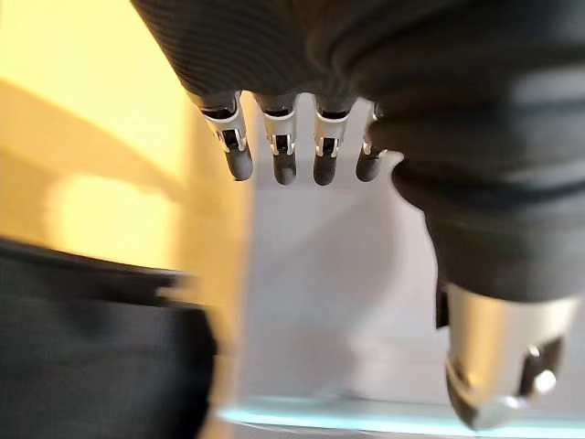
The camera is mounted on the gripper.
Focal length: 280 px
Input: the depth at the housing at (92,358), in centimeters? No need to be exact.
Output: 11 cm.
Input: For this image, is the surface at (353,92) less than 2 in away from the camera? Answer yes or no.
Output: No.
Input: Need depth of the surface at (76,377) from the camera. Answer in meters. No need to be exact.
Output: 0.10 m.
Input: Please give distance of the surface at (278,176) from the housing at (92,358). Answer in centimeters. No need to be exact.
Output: 14 cm.
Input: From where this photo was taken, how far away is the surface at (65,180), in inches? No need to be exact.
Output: 4 in.
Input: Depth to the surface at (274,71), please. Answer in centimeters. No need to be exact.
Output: 7 cm.
